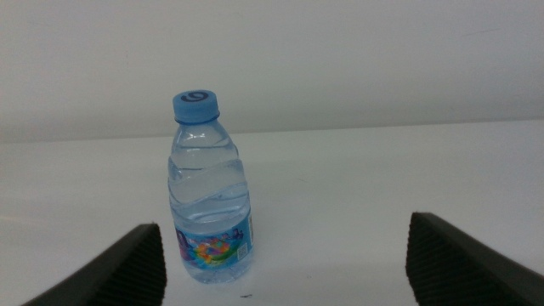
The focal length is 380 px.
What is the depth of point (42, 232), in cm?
39.9
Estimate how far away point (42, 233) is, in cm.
39.9
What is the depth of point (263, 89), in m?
0.616
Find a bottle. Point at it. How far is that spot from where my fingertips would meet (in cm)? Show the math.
Where the fingertips would meet: at (290, 258), depth ≈ 11.9 cm
Bottle: at (210, 208), depth ≈ 29.2 cm
Forward = object depth − fingertip depth = 29.2 − 11.9 = 17.3 cm
Right of the fingertips ≈ -5.0 cm
Down from the fingertips ≈ 0.9 cm
Total distance = √(forward² + right² + down²) = √(17.3² + (-5.0)² + 0.9²) = 18.0 cm
